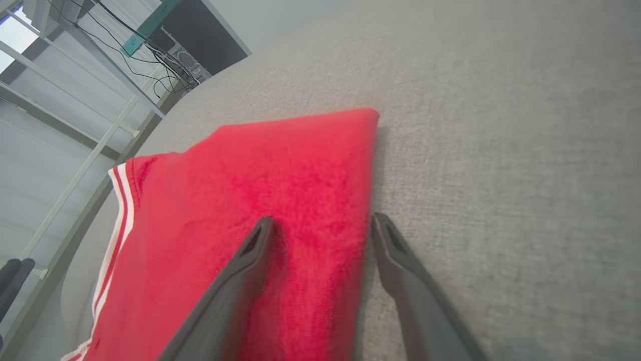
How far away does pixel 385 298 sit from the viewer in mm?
89

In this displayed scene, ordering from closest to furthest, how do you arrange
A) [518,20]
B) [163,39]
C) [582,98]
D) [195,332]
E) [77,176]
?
[195,332], [582,98], [518,20], [163,39], [77,176]

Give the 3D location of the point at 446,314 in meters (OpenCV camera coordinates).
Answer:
(0.032, 0.034, 0.061)

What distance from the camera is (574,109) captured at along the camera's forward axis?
0.285ft

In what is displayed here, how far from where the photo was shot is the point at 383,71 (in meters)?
0.164

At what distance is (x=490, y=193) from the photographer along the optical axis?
0.088m

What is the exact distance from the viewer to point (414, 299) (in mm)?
67

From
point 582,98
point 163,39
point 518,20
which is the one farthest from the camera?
point 163,39

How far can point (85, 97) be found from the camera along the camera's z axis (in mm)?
1289

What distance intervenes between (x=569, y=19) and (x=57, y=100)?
6.146 ft

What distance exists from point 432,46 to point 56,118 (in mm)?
1794

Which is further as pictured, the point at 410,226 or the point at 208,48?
the point at 208,48

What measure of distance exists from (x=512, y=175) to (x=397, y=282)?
5.7cm

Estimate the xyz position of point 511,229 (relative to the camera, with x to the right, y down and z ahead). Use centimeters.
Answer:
(6.3, 1.6, 7.9)

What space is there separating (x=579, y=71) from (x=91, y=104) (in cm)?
187.1

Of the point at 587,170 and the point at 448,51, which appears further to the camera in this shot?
the point at 448,51

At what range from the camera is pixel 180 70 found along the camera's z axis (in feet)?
3.370

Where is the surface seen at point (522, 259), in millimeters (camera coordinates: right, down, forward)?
(62, 25, 74)

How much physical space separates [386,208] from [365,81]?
0.102 m

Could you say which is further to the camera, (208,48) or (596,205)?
(208,48)

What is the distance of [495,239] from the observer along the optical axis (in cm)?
8.0

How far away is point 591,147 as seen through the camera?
78 mm
